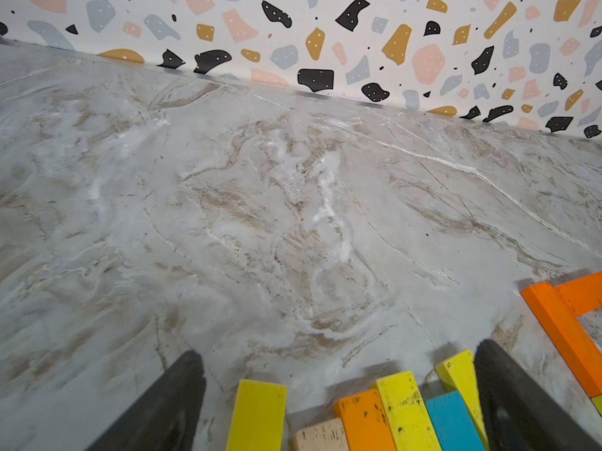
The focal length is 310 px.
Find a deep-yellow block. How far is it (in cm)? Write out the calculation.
Pixel: (260, 402)
Opposite edges: (232, 415), (283, 424)
Size in the image = √((283 - 232)² + (424 - 415)²) = 52 px
Physical size ≈ 2.9 cm
Distance from the camera = focal length × physical size / size in the image = 310 × 2.9 / 52 = 17.3 cm
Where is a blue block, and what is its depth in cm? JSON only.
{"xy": [448, 412], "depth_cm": 20.8}
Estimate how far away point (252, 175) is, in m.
0.316
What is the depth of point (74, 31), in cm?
37.7
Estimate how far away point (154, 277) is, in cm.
22.8
